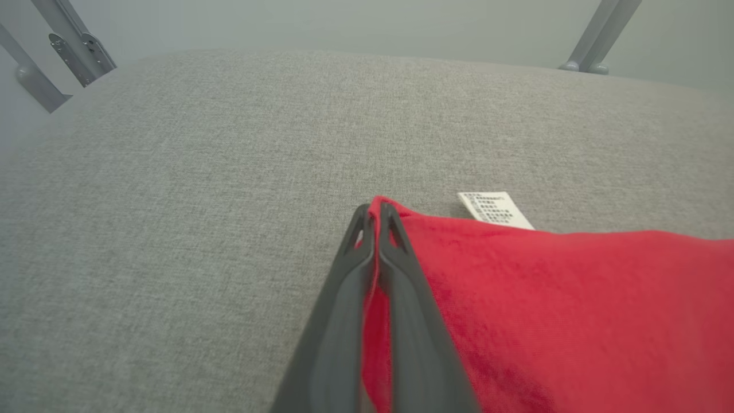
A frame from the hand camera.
Which object lies further away from the lens, the point at (479, 92) or the point at (274, 160)? Answer: point at (479, 92)
which is nearer, the point at (479, 176) or the point at (324, 47) Answer: point at (479, 176)
Camera distance of the point at (316, 165), in centimetres? Just the number. Answer: 16.3
How far from the camera would you say the point at (506, 46) is, in centimetres? Just the number. Answer: 50.8
What is the distance between the point at (324, 47) and the point at (256, 400), measured point to point, in centimetres? Just the number. Answer: 56.7
What is the direct line distance between the point at (274, 160) and the point at (479, 176), in centimetres? Just the number. Answer: 11.8
The point at (256, 400) is how far from the camera, in centimetres? Just the number. Answer: 9.7
